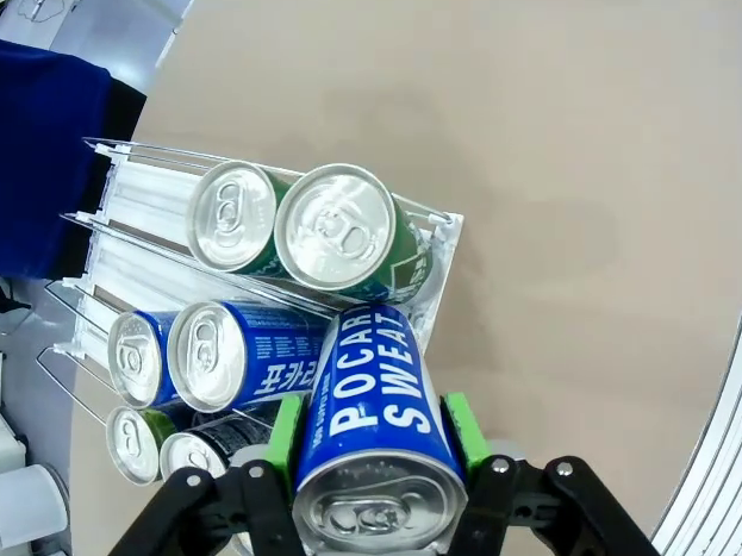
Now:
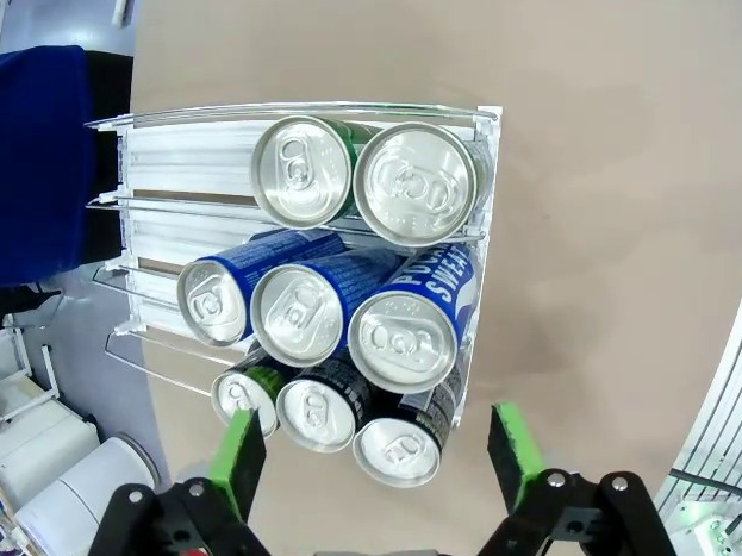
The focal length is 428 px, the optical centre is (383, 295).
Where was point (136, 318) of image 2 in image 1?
[77, 343]
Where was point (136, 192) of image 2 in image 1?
[111, 221]
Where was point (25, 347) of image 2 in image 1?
out of view
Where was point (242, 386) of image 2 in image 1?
[134, 423]
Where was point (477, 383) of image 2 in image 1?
hidden
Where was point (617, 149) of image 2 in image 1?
[575, 275]
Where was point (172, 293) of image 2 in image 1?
[113, 328]
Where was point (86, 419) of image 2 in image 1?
[18, 438]
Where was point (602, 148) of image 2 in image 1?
[559, 271]
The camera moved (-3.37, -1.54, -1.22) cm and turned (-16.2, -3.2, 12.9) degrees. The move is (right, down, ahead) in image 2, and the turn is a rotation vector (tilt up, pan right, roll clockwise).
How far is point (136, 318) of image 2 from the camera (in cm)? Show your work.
Same point in image 1: (77, 343)
Lens distortion: too large to triangulate
Estimated depth ≈ 44.1 cm
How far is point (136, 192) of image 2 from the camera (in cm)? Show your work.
Same point in image 1: (111, 221)
Lens distortion: too large to triangulate
Estimated depth ≈ 38.9 cm
